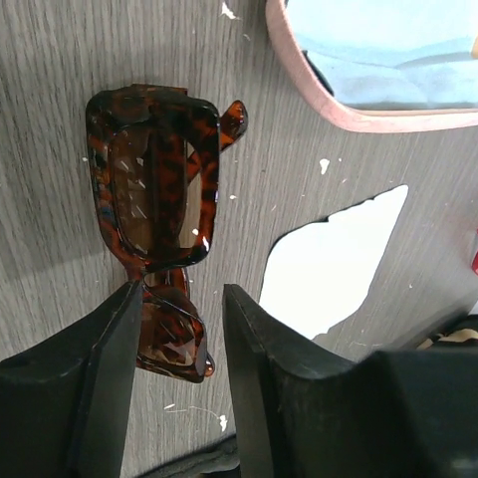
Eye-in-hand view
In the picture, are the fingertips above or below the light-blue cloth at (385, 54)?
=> Below.
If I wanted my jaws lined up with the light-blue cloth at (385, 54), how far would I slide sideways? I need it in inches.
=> 3.5in right.
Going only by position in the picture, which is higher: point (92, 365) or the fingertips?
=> The fingertips.
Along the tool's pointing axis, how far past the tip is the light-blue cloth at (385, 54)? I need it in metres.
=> About 0.089m.
